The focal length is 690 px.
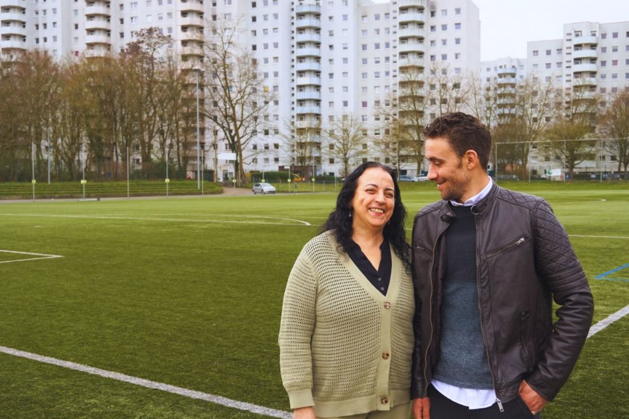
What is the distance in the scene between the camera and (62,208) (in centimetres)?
3425

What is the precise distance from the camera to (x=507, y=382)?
2.49m

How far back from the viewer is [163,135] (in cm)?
7095

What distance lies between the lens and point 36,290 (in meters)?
9.88

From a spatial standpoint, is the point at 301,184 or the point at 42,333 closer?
the point at 42,333

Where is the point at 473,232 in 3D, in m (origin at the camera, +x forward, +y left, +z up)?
(2.60, -0.60, -0.09)

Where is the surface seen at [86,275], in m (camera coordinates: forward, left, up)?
(11.19, 3.71, -1.07)

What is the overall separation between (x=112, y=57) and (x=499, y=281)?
6719 cm

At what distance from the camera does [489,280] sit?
2512mm

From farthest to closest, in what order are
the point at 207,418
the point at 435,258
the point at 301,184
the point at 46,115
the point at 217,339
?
the point at 301,184
the point at 46,115
the point at 217,339
the point at 207,418
the point at 435,258

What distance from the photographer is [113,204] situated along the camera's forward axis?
131 feet

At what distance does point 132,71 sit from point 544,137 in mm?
42727

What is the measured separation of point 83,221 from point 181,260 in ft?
40.4

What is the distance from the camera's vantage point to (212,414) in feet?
15.4

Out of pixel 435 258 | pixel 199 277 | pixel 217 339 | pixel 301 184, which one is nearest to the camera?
pixel 435 258

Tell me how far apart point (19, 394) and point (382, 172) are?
12.1 feet

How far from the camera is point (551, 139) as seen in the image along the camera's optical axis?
233 feet

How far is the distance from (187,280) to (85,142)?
60161mm

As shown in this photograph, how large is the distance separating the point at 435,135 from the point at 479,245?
0.47 meters

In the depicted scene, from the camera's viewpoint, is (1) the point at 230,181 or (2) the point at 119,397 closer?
(2) the point at 119,397

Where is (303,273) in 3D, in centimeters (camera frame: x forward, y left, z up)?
(280, 5, -26)

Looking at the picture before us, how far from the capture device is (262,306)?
8.46 m

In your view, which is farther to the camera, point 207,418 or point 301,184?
point 301,184
